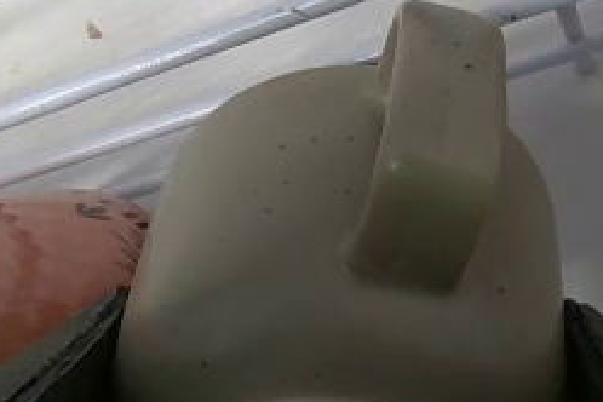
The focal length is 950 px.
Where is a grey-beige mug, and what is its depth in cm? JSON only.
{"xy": [340, 342], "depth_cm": 10.5}
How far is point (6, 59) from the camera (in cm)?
22.4
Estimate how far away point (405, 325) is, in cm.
10.6
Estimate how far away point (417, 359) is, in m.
0.105
